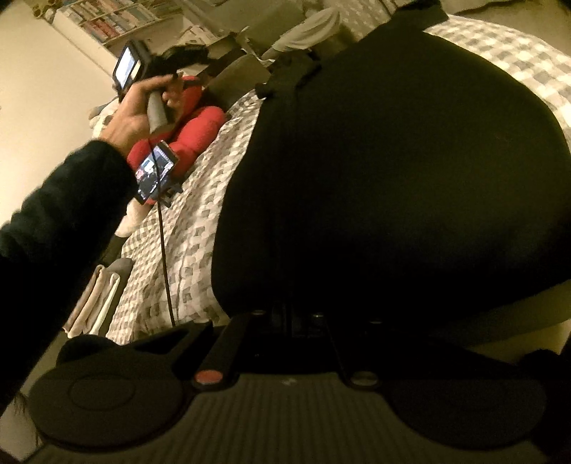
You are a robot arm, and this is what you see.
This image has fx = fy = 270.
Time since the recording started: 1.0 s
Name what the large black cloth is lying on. the checked bedcover
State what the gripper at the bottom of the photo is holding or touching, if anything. The gripper is touching the black cloth.
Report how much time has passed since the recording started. 1.0 s
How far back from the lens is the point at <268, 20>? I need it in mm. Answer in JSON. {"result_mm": 1290}
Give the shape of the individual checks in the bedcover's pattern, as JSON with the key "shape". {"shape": "square"}
